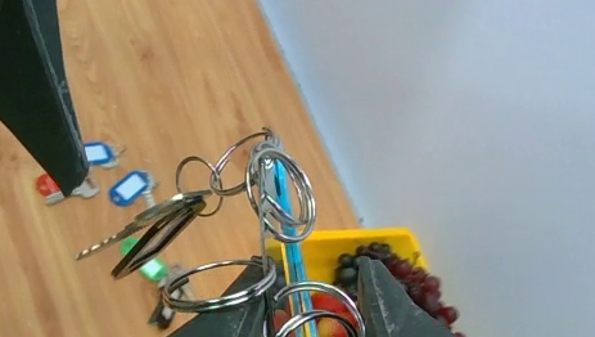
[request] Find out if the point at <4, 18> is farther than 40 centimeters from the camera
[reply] no
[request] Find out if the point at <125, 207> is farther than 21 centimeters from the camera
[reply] yes
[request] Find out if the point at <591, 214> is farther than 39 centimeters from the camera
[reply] yes
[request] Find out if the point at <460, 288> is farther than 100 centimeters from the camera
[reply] no
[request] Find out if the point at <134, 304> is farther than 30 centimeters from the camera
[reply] yes
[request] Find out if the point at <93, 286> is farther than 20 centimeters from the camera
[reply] yes
